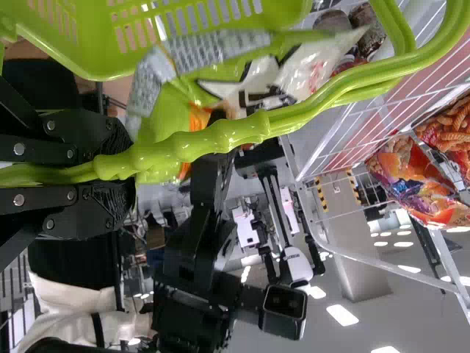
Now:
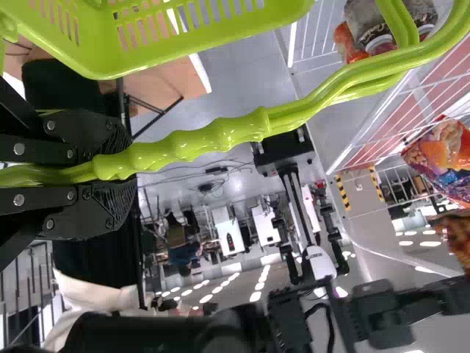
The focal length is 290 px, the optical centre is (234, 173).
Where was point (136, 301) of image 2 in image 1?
[115, 304]
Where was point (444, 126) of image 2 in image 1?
[397, 140]
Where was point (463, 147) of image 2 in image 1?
[411, 159]
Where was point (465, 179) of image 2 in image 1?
[413, 189]
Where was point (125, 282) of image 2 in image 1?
[105, 284]
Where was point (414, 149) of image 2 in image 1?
[374, 159]
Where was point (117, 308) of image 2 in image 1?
[96, 310]
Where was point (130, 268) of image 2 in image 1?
[108, 271]
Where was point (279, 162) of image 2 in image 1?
[258, 165]
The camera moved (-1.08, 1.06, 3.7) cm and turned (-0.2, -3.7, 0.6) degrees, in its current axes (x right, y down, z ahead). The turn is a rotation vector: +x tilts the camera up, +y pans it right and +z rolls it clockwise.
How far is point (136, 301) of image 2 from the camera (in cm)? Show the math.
Same point in image 1: (115, 304)
Lens distortion: small
Corrected for the turn = (115, 304) rotated by (0.2, 3.7, -0.6) degrees = (138, 301)
Parallax in x = 138 - 136 = 2 px, too small to triangulate
Depth ≈ 107.6 cm
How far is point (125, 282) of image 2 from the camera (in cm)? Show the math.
Same point in image 1: (105, 284)
Lens distortion: small
Corrected for the turn = (105, 284) rotated by (0.2, 3.7, -0.6) degrees = (128, 281)
Parallax in x = 128 - 125 = 3 px, too small to triangulate
Depth ≈ 104.3 cm
